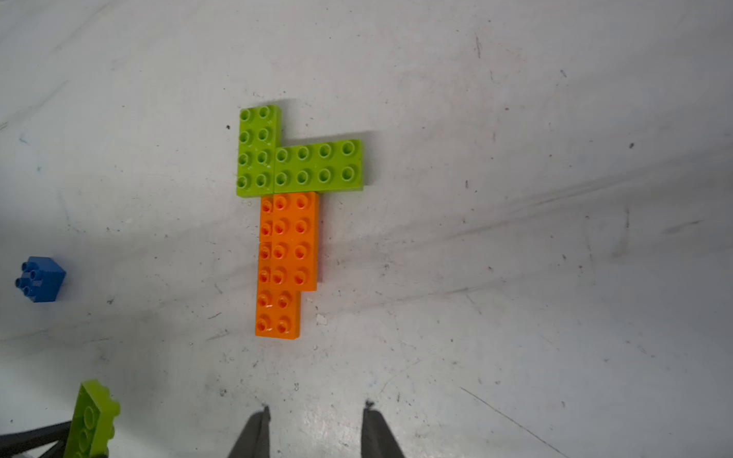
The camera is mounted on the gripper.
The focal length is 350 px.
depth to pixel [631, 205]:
8 in
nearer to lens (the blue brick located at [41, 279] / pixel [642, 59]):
Pixel [642, 59]
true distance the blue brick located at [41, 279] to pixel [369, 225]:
13 in
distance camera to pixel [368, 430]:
4 in
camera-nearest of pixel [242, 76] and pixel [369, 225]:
Pixel [369, 225]
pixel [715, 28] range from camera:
9 in
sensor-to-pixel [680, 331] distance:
8 in
